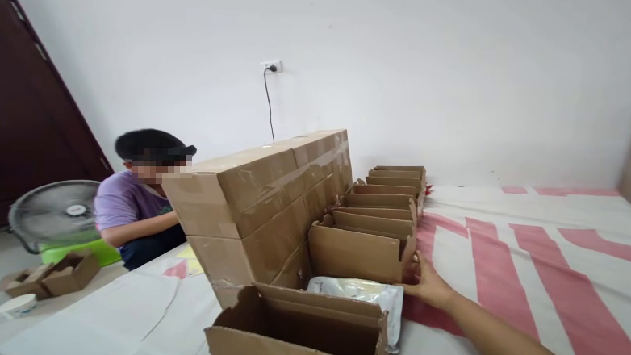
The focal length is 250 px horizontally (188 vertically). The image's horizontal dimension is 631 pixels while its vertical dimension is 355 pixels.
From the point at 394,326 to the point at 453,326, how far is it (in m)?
0.112

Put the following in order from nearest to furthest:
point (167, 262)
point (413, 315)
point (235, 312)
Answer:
point (235, 312) → point (413, 315) → point (167, 262)

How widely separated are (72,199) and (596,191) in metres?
2.970

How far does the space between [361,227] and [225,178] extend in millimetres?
347

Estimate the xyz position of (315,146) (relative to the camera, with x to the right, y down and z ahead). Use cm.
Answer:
(0.4, -10.1, 63.5)

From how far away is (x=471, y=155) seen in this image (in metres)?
1.261

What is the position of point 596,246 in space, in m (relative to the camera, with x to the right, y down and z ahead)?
(0.757, 0.247, 0.598)

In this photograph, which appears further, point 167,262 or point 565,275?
point 167,262

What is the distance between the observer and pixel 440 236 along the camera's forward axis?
2.451ft

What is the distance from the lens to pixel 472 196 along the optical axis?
3.332 ft

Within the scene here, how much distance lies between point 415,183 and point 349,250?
47.9cm

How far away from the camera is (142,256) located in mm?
900

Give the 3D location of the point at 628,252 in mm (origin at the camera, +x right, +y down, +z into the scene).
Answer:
(803, 253, 560)

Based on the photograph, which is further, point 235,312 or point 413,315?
point 413,315

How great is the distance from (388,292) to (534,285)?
0.339 metres

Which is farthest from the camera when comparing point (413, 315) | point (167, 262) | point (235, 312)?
point (167, 262)

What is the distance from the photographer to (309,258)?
61.1 centimetres

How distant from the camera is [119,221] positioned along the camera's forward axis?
99.1cm

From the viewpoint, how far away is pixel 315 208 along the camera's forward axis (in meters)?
0.651

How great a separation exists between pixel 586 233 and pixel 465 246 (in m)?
0.374

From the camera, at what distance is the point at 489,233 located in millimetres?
720

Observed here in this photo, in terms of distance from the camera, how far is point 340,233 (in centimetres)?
52.4
